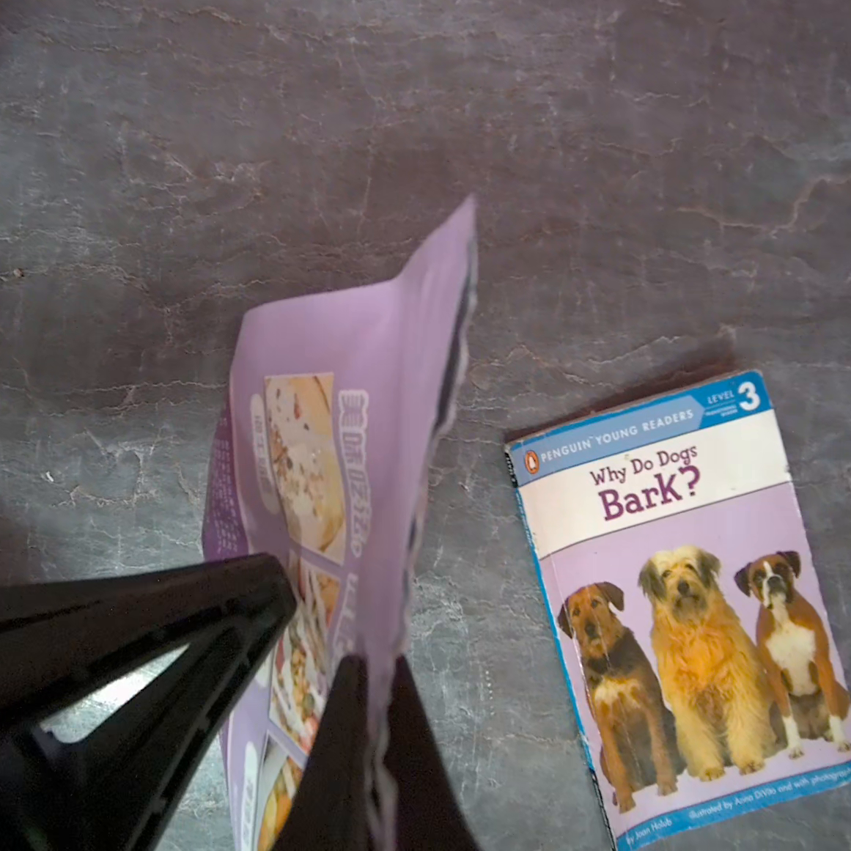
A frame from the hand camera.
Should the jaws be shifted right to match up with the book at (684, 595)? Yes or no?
Yes
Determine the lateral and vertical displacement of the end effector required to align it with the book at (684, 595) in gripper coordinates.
Right 18.2 centimetres, then down 13.3 centimetres
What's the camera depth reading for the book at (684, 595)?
28.5 centimetres
